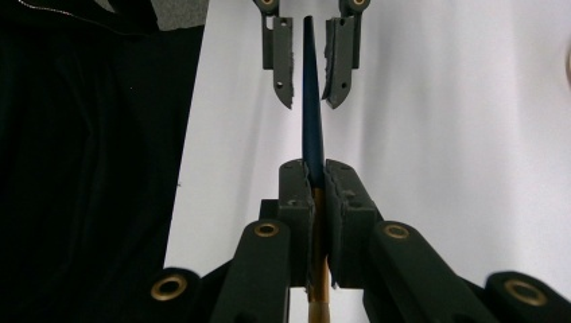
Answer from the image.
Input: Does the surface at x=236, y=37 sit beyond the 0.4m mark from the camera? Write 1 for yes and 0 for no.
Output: 0
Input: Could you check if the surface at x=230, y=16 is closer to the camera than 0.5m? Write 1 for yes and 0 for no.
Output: 1
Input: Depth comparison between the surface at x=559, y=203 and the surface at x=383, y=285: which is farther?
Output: The surface at x=559, y=203.
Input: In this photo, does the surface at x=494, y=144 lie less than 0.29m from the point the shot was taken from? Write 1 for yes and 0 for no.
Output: 1
